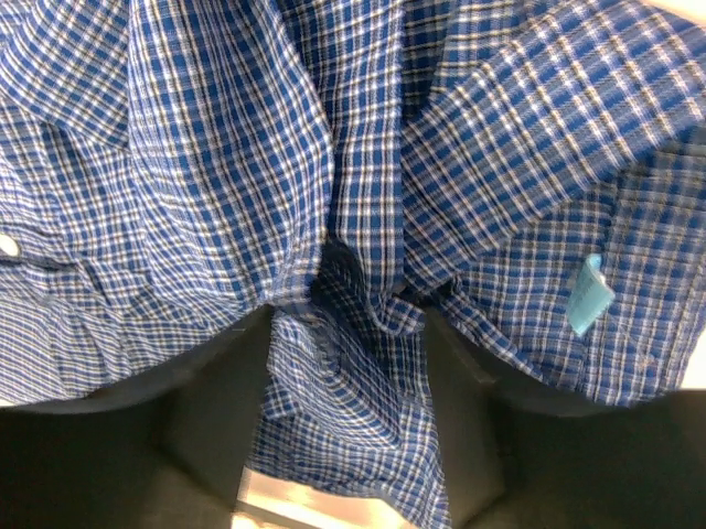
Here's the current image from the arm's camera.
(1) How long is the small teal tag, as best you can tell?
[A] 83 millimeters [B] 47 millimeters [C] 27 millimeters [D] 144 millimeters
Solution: [C]
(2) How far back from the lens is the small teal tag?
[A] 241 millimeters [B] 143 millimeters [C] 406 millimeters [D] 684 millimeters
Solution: [B]
